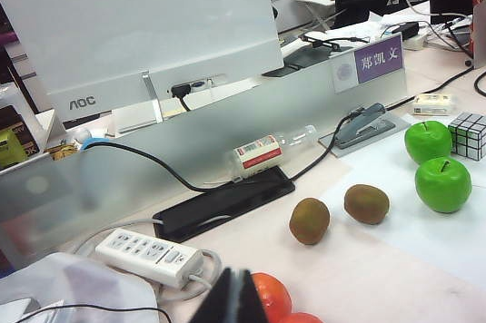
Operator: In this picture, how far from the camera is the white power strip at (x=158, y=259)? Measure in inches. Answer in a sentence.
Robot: Measured from the camera, the white power strip at (x=158, y=259) is 24.8 inches away.
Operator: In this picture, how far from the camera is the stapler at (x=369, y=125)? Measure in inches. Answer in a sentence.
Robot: Measured from the camera, the stapler at (x=369, y=125) is 34.3 inches away.
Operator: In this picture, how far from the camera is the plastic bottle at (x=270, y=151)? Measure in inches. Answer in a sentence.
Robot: Measured from the camera, the plastic bottle at (x=270, y=151) is 32.4 inches away.
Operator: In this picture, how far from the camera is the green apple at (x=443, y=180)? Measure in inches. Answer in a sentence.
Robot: Measured from the camera, the green apple at (x=443, y=180) is 24.1 inches away.
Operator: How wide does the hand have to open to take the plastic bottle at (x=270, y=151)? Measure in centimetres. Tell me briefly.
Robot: In reality, the plastic bottle at (x=270, y=151) is 6.5 centimetres wide.
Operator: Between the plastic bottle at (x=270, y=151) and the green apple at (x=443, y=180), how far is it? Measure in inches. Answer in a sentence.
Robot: The distance of the green apple at (x=443, y=180) from the plastic bottle at (x=270, y=151) is about 13.2 inches.
